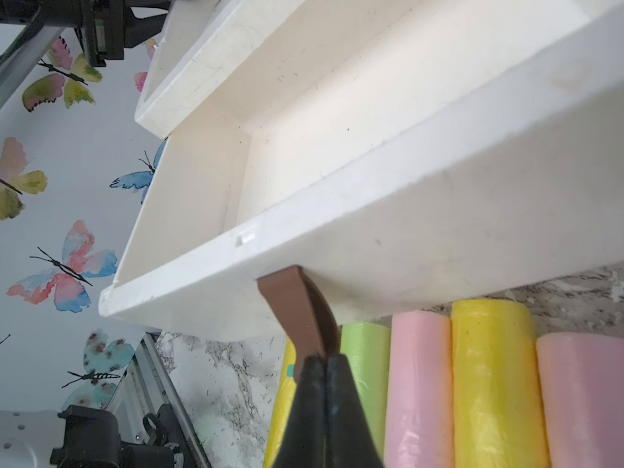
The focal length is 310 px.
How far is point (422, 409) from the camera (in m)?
0.206
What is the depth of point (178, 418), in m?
0.432
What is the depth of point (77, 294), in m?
0.551
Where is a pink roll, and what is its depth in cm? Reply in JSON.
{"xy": [420, 451], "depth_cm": 19.5}
